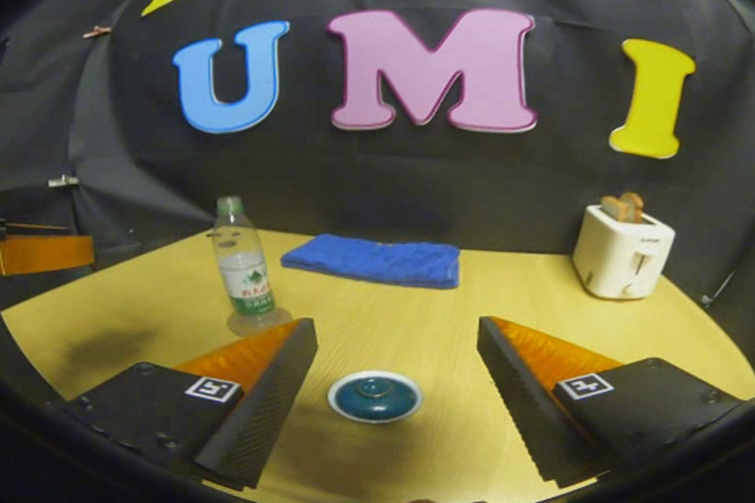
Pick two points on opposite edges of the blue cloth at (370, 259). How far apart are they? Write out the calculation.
Real size ≈ 34.1 cm
Edges: (286, 253), (457, 267)
Size in pixels = √((457 - 286)² + (267 - 253)²) = 172 px
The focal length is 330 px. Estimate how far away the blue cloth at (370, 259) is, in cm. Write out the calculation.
Distance = focal length × real size / size in pixels = 330 × 34.1 / 172 = 65.4 cm
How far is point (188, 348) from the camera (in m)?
0.346
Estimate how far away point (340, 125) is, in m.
0.593
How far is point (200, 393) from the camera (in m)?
0.069
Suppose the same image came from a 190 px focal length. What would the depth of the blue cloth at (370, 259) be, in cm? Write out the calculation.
Distance = focal length × real size / size in pixels = 190 × 34.1 / 172 = 37.7 cm
